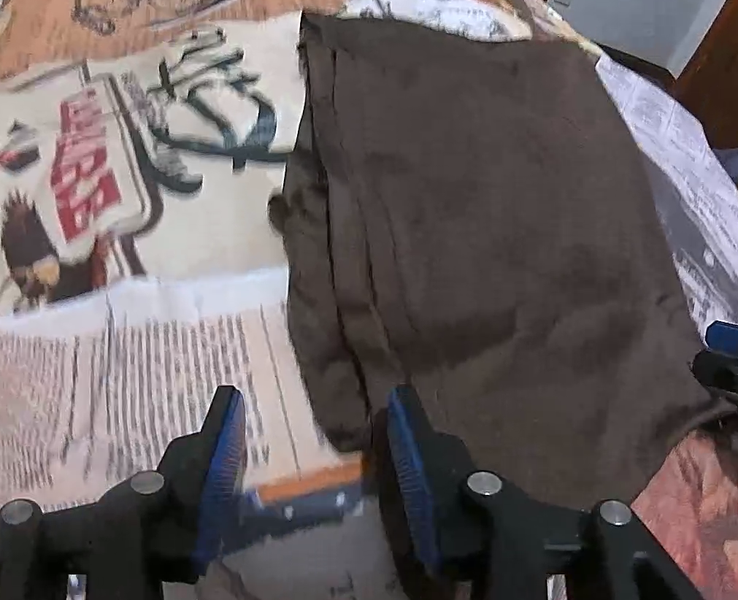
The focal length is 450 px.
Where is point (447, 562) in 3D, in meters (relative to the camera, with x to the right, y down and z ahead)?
(0.015, 0.045, 0.067)

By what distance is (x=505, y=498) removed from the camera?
7.6cm

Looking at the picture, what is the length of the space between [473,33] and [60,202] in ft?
1.265

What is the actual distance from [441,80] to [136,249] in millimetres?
216

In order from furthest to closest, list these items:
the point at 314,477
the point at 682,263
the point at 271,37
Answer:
the point at 271,37 > the point at 682,263 > the point at 314,477

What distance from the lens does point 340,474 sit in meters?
0.154

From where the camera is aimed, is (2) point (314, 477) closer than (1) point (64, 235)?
Yes

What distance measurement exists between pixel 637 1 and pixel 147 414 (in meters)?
2.364

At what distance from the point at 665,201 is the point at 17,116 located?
0.602 metres

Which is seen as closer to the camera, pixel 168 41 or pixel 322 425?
pixel 322 425

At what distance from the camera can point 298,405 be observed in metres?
0.173

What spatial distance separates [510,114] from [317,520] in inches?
10.00

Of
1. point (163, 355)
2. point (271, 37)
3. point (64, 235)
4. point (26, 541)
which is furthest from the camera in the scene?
point (271, 37)

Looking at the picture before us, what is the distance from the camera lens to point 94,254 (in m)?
0.200

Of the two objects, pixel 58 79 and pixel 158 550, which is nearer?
pixel 158 550

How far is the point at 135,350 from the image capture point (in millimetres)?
179

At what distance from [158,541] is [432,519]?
5.0 centimetres

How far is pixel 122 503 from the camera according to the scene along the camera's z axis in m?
0.067

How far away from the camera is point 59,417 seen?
6.26 inches

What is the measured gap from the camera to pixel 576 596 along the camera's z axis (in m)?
0.063

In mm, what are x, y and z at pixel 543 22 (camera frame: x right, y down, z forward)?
(282, -419, 557)

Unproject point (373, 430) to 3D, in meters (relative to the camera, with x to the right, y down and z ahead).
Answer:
(0.002, 0.048, 0.162)

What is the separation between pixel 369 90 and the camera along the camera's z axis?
25.9 cm
